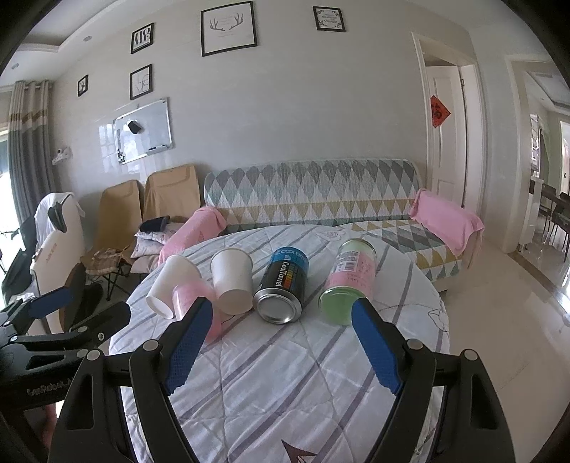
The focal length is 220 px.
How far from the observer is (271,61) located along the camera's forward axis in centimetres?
117.1

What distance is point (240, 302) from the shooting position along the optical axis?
0.29 meters

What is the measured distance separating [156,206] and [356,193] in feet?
4.86

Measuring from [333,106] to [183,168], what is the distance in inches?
46.83

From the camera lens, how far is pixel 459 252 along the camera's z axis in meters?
0.93

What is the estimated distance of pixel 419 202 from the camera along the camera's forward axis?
1329mm

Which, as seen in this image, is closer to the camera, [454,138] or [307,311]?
[307,311]

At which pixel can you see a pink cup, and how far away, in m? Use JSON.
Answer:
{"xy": [188, 291], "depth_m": 0.266}

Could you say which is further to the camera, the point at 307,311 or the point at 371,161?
the point at 371,161

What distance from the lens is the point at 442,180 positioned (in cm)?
204.6

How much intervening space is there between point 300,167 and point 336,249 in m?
1.11

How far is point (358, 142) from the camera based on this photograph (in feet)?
4.71

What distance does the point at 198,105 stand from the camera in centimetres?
129.2

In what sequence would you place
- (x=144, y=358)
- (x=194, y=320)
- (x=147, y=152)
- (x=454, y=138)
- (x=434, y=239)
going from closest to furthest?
(x=144, y=358) < (x=194, y=320) < (x=434, y=239) < (x=147, y=152) < (x=454, y=138)

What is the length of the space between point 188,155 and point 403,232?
5.178 ft

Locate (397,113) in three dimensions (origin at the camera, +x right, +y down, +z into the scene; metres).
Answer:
(0.914, -1.026, 1.327)

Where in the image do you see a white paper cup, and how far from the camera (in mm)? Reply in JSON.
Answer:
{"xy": [171, 285], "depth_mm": 292}

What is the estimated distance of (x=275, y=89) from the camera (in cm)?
126.9

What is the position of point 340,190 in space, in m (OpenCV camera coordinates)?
(0.388, -0.350, 1.385)
